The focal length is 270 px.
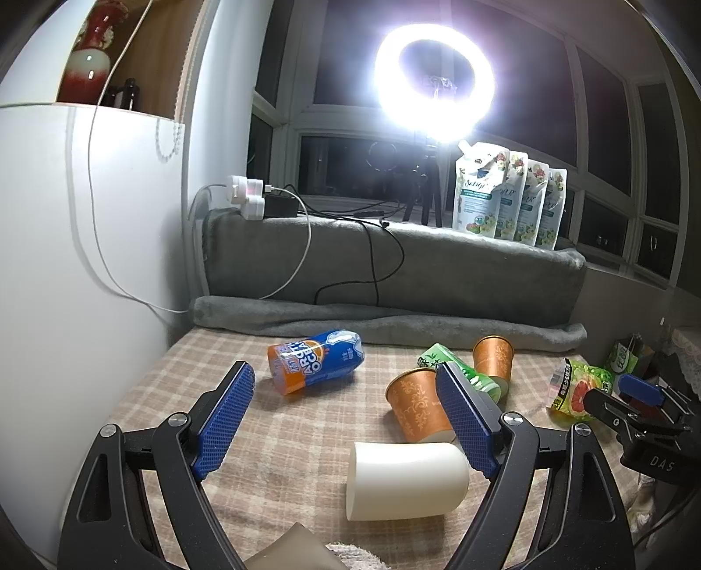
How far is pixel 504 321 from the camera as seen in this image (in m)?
0.484

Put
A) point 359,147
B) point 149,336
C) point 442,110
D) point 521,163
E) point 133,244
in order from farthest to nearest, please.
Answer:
point 359,147 → point 521,163 → point 442,110 → point 149,336 → point 133,244

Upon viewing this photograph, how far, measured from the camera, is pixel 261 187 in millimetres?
441

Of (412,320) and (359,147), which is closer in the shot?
(412,320)

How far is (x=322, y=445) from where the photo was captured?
0.842ft

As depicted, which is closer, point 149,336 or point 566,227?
point 149,336

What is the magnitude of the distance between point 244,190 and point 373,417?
402 mm

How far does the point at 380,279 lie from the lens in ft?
1.483

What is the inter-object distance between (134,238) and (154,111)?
22.8cm

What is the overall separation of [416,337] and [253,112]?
2.831ft

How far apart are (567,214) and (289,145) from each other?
1.507 metres

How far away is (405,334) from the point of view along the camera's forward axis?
0.451m

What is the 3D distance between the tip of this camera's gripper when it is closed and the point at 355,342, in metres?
0.230

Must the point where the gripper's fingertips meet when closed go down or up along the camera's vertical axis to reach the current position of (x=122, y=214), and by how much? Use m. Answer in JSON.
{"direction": "up", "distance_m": 0.149}

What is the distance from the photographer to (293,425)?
0.911 feet

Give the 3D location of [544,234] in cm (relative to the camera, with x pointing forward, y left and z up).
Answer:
(53.1, -49.9, 14.4)

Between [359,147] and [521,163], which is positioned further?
[359,147]

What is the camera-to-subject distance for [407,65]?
41.3 cm

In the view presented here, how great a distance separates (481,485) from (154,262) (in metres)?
0.565

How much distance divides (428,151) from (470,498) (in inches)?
22.71

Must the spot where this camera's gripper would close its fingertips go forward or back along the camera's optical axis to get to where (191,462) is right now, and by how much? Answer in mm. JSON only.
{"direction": "back", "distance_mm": 74}

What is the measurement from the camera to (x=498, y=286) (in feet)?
1.505

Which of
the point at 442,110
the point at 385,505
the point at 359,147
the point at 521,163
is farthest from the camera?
the point at 359,147

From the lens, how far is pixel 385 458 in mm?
173

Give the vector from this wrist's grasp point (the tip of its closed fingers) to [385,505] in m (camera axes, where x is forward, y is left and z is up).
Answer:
(0.021, -0.030, -0.123)

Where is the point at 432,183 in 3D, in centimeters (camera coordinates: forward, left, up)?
(48.9, -17.3, 21.5)

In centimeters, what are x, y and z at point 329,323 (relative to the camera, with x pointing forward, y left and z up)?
(45.4, 2.7, -5.4)
